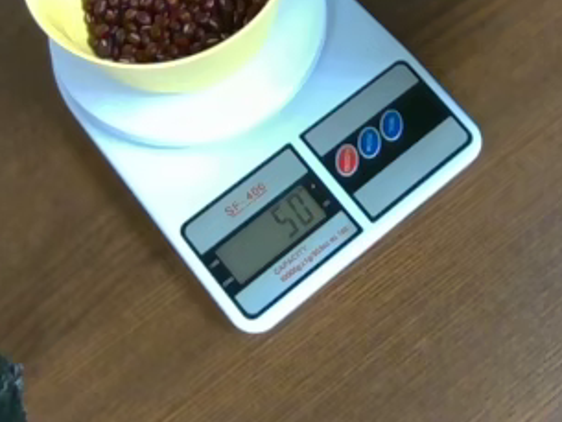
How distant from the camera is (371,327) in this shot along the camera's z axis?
285mm

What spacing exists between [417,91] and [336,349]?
133 mm

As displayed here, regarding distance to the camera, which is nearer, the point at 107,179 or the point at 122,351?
the point at 122,351

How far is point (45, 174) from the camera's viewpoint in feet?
1.065

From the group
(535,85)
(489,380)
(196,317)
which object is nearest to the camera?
(489,380)

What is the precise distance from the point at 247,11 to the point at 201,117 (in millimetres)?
56

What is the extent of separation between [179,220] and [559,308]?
185mm

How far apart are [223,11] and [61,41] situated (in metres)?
0.078

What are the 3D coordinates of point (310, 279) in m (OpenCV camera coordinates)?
(0.014, 0.032, 0.279)

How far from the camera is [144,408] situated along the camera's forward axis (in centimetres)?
28.3

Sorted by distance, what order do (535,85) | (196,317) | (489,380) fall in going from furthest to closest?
(535,85) > (196,317) > (489,380)

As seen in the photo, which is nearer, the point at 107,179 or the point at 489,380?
the point at 489,380

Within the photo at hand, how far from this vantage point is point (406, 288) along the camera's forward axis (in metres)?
0.289

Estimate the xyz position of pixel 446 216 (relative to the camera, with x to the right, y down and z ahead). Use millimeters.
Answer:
(84, 3, 298)

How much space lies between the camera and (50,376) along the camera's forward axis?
0.958 ft

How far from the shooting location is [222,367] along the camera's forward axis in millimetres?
286

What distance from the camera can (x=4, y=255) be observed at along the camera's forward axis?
0.313 m

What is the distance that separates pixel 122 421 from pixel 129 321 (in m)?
0.046

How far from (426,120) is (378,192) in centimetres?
4.5

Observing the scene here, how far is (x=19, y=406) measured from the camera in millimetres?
100

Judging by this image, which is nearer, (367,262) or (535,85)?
(367,262)

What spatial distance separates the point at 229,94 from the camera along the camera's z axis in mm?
287

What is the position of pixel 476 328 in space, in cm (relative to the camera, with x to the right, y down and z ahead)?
(9.3, 5.6, 28.1)
